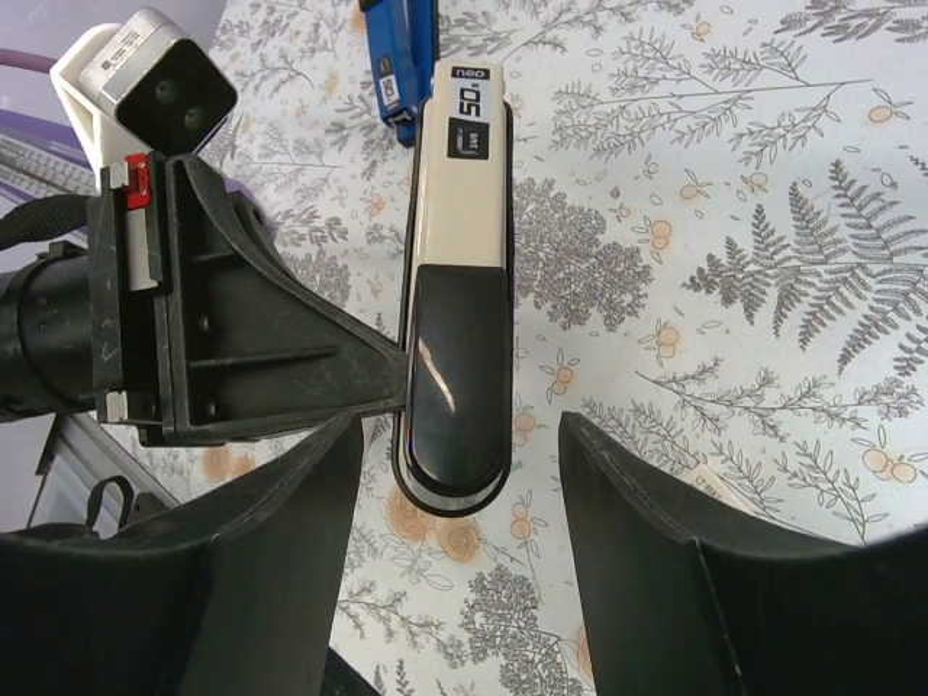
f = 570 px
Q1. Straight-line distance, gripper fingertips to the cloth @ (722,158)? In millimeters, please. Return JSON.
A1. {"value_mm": 237}

